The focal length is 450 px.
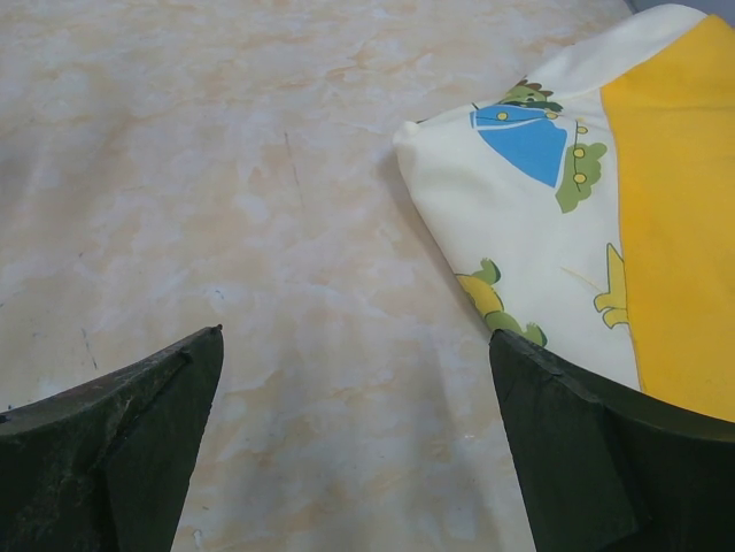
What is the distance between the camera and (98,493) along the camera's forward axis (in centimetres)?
8.1

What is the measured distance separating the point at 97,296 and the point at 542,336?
0.704 ft

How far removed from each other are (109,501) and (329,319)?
0.141m

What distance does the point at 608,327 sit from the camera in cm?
18.6

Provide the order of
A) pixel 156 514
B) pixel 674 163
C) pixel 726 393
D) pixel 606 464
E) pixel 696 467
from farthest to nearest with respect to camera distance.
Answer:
pixel 674 163 > pixel 726 393 > pixel 156 514 > pixel 606 464 > pixel 696 467

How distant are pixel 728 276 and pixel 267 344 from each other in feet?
0.674

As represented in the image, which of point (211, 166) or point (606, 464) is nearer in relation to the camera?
point (606, 464)

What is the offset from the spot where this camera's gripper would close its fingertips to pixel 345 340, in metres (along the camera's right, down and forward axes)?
(-0.007, 0.009, 0.066)

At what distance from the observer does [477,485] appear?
183 millimetres

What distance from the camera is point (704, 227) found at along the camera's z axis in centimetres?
19.8

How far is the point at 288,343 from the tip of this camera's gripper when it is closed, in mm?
74

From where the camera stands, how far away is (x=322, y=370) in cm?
20.7

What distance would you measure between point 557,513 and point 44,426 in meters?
0.105

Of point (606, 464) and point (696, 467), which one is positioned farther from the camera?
point (606, 464)

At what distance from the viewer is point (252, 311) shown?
222mm

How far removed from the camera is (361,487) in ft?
0.599

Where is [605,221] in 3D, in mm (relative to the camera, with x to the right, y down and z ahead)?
(109, -27, 204)

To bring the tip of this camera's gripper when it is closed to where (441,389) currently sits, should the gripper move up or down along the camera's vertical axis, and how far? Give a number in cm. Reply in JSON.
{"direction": "down", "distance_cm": 2.9}

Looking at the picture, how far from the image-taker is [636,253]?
0.196 meters

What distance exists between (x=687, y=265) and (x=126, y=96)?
0.342 meters

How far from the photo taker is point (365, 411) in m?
0.198

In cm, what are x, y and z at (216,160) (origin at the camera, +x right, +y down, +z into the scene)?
(-9.2, -7.3, 27.3)

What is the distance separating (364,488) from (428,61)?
0.284m

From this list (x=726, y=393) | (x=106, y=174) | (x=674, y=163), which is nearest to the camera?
(x=726, y=393)

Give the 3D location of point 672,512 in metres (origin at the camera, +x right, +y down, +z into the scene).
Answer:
(0.045, 0.034, 0.065)

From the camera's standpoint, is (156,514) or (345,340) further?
(345,340)

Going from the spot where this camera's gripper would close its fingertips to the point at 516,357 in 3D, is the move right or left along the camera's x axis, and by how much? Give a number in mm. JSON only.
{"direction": "right", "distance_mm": 46}
